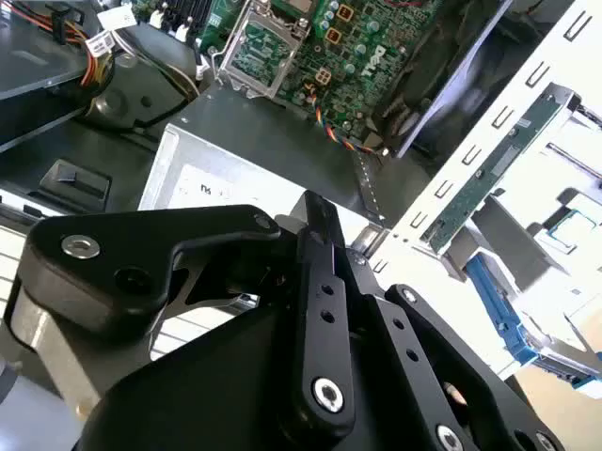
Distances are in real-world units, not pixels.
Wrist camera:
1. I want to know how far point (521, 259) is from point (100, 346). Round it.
around 12in
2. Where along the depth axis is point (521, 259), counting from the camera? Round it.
around 12in
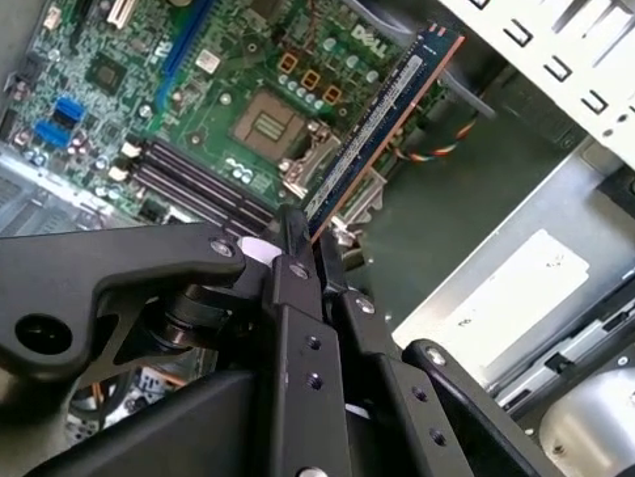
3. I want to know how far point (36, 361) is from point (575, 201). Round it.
around 10in
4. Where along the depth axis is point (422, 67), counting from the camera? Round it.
around 5in
